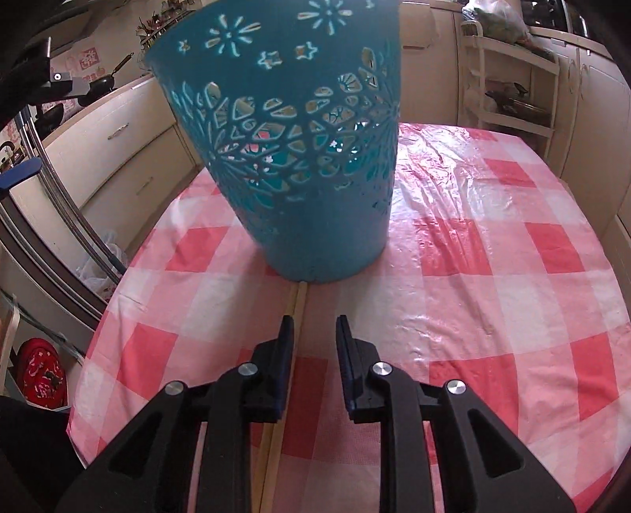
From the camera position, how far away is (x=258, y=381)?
0.08 meters

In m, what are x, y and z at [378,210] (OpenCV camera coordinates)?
(0.035, -0.030, 0.130)

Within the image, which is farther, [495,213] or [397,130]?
[495,213]

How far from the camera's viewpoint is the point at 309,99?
0.07 meters

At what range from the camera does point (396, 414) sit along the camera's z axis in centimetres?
5.7

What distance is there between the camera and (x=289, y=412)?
11.0 cm

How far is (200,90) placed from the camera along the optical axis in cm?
6.2

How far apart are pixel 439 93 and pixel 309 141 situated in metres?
1.07

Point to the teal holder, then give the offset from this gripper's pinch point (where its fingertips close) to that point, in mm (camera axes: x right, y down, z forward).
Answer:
[300, 158], offset (-7, -77, -43)

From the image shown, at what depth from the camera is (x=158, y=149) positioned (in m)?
1.01

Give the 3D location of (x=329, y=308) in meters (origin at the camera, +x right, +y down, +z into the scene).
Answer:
(0.008, 0.027, 0.147)

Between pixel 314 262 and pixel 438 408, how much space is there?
10.2 centimetres

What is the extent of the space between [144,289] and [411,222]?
24.5 centimetres

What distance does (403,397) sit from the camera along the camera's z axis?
6.4cm

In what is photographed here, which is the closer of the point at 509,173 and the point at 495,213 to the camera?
the point at 495,213

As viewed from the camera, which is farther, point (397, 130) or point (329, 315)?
point (329, 315)

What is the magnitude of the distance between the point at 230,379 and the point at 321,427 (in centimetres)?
6.2

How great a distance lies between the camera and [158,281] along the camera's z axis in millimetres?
193
